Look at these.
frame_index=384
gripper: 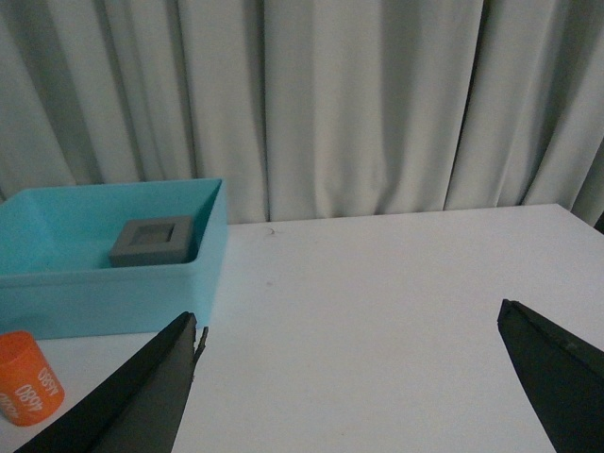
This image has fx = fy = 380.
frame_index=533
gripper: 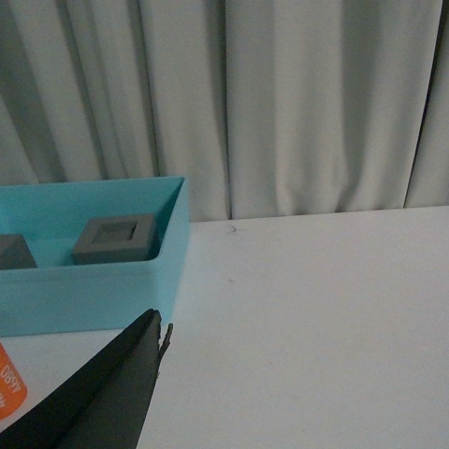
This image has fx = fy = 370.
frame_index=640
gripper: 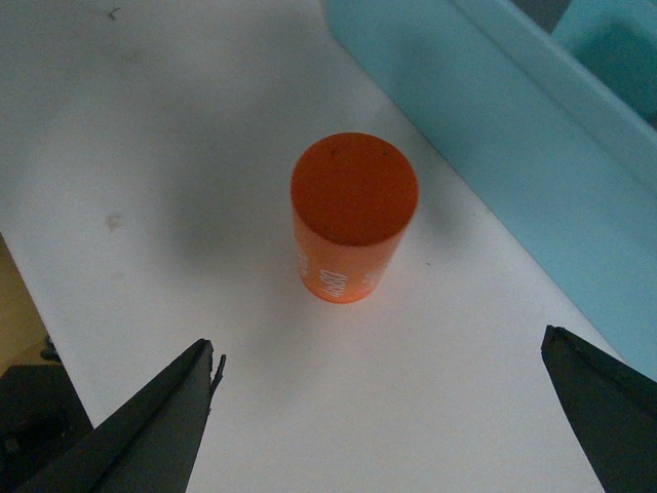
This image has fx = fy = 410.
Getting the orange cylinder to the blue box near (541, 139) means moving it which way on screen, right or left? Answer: right
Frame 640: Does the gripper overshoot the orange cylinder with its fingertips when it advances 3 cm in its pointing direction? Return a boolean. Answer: false
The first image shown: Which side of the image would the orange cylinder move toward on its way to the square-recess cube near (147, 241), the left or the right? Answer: right
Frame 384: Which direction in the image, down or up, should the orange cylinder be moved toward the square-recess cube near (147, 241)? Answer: up
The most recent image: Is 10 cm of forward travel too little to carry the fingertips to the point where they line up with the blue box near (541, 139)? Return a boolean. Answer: false
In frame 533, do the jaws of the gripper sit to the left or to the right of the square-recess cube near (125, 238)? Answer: right
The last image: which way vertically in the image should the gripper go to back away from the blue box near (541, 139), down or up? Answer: down
